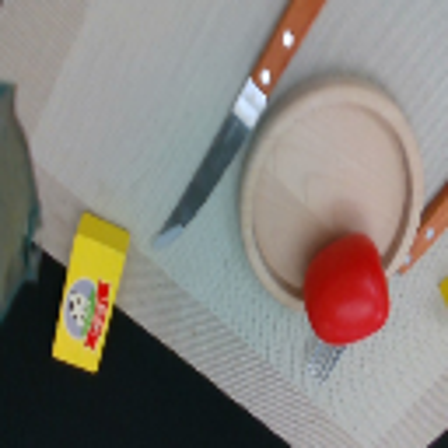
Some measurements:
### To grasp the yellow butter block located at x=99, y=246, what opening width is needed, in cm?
Roughly 3.3 cm

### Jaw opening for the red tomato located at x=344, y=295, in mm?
Roughly 50 mm

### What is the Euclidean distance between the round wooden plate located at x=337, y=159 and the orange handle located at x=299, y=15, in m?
Roughly 0.077 m

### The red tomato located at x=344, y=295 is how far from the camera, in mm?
Roughly 272 mm

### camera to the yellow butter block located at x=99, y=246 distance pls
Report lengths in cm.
Roughly 28.9 cm

